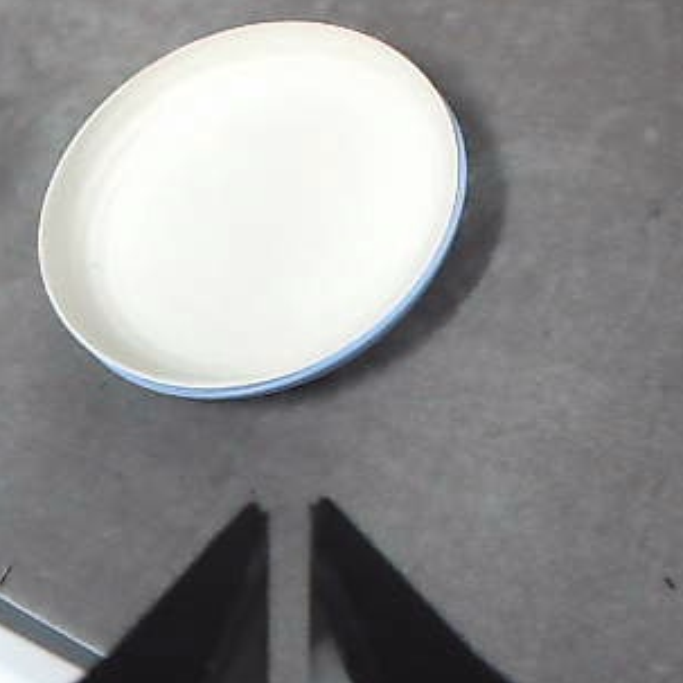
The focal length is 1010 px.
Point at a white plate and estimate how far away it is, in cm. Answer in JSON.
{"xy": [253, 206], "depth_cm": 49.2}
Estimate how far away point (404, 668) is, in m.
0.083
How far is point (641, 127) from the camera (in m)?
0.449
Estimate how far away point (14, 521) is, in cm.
45.2
